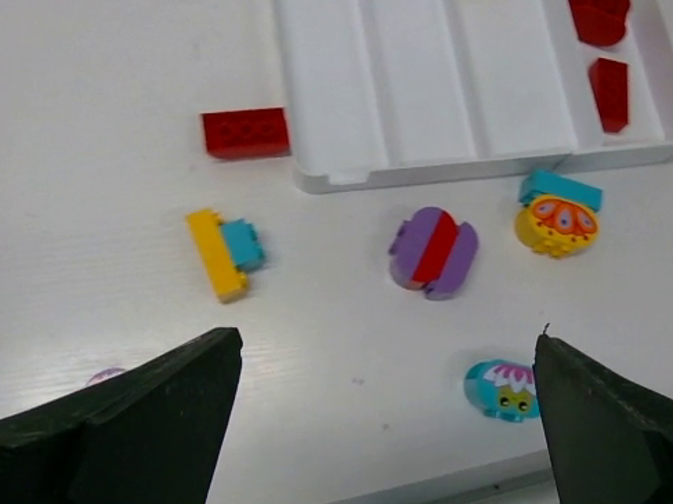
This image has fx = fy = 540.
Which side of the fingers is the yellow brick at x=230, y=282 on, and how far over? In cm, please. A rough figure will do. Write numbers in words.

twelve centimetres left

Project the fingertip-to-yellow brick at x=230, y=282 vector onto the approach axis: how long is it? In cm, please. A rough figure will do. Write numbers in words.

sixteen centimetres

